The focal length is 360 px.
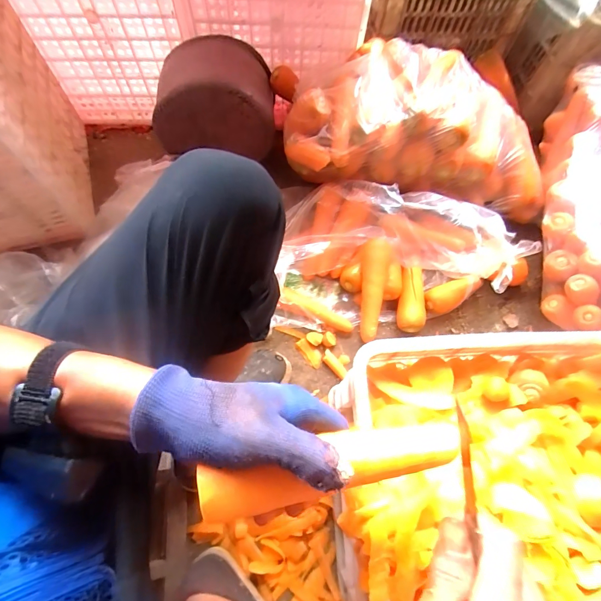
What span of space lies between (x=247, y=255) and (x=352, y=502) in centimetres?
26.9

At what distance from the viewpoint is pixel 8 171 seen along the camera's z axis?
550 mm

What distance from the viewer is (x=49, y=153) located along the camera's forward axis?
2.034 ft

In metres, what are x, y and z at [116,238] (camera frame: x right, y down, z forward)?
(-0.170, -0.057, 0.329)

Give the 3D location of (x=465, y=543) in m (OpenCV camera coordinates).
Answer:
(0.099, 0.145, 0.214)

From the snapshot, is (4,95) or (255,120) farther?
(255,120)

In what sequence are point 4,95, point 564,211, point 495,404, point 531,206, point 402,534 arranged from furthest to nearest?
point 531,206 → point 564,211 → point 4,95 → point 495,404 → point 402,534

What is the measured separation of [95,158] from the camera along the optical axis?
2.762 ft

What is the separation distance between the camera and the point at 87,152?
2.651 feet

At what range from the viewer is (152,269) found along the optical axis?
0.336m

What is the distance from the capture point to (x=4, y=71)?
532 mm

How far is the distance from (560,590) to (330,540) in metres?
0.344

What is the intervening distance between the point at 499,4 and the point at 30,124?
0.861m

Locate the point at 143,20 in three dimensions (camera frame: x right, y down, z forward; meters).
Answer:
(-0.276, -0.493, 0.630)

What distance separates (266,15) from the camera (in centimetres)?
63.4

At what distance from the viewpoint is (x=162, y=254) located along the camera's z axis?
33.0cm

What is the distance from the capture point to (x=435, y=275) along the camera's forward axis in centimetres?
74.0

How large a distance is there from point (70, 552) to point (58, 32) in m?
0.796

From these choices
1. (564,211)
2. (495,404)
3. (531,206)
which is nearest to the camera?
(495,404)

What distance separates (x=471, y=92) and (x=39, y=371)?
0.790 metres

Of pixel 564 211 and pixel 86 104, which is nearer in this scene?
pixel 564 211

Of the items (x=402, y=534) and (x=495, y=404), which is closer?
(x=402, y=534)

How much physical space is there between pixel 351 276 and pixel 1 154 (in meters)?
0.591
